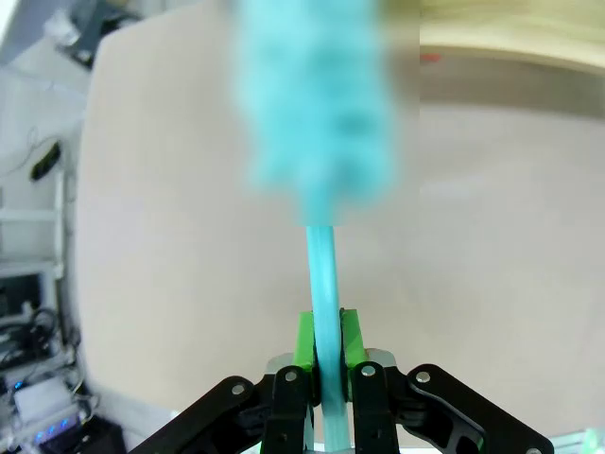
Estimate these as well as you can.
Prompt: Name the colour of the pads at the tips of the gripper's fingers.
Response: Bright green

Prompt: Can you tell if the surface at (43, 336) is closer to the camera than the teal duster at (317, 104)? True or false?
Response: False

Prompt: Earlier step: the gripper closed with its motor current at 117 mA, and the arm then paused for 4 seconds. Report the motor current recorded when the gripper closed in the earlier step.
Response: 117 mA

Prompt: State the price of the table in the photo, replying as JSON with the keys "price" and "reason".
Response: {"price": null, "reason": "The price can't be told from the photo."}

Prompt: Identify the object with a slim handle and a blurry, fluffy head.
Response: It is a duster.

